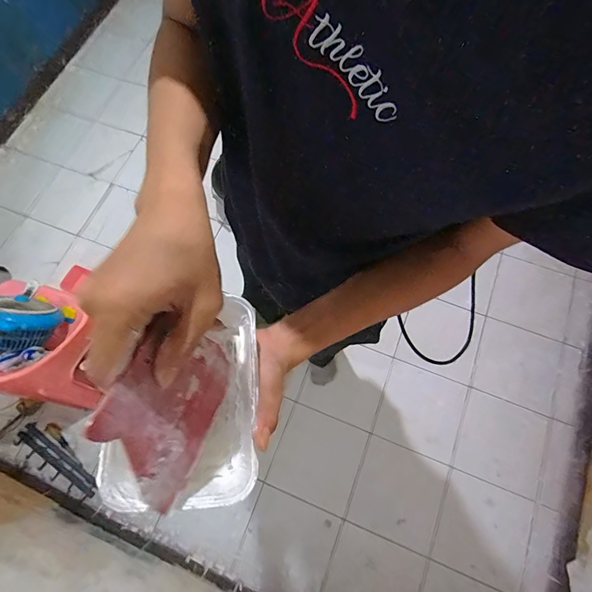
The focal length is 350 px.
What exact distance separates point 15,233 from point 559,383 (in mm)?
2379

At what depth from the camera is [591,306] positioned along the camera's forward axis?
1.401 meters

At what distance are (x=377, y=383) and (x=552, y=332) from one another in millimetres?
760

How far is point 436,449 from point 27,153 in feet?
7.467

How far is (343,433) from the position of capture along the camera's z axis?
1317 mm

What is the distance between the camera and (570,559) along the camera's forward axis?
105.6 centimetres

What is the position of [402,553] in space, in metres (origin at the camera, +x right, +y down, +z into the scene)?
(0.351, 0.854, 1.154)

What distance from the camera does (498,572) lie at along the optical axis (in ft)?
3.589

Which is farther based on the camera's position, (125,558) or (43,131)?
(43,131)

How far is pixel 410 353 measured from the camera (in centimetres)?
146.8

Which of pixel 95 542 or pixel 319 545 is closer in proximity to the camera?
pixel 95 542

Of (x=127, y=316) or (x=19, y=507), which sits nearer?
(x=127, y=316)

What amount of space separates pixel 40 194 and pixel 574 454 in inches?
96.16

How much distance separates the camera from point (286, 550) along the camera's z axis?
121.7cm

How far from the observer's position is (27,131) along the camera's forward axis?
180.9 centimetres

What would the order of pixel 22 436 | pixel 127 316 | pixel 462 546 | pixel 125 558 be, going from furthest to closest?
pixel 22 436
pixel 462 546
pixel 125 558
pixel 127 316

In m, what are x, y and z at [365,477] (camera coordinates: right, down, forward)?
(0.252, 0.662, 1.269)

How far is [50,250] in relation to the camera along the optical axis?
1.610m

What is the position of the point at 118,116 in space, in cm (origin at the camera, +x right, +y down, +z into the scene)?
(-93.6, -94.2, 183.1)

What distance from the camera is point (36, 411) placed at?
136.2 centimetres

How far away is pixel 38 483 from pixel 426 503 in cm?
137.5

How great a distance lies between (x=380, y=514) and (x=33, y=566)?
1.012 meters

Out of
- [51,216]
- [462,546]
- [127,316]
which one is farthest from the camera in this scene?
[51,216]
